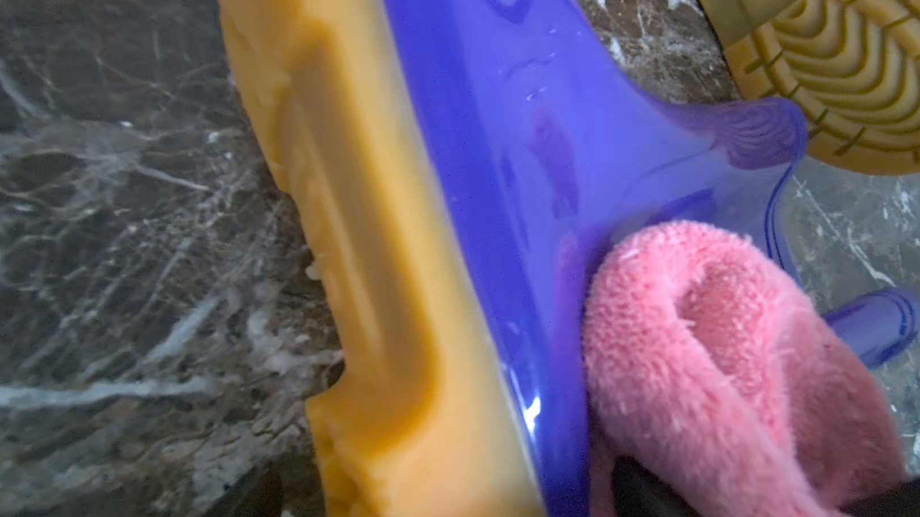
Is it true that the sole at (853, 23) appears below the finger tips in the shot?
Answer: nope
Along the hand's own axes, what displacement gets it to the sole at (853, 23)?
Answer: right: 210 mm / up: 104 mm / forward: 164 mm
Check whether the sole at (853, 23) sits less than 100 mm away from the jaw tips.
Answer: nope
